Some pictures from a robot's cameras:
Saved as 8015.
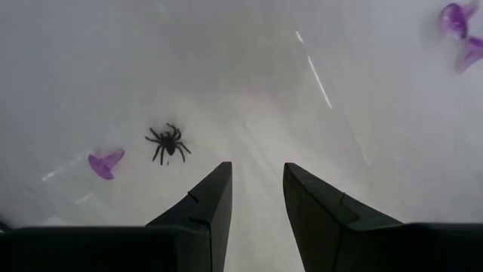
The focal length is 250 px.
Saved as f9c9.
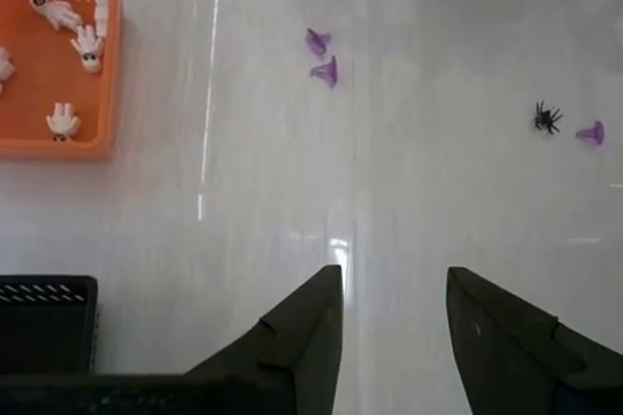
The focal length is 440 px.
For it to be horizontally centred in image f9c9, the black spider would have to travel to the left.
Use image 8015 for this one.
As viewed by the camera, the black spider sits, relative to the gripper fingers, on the left.
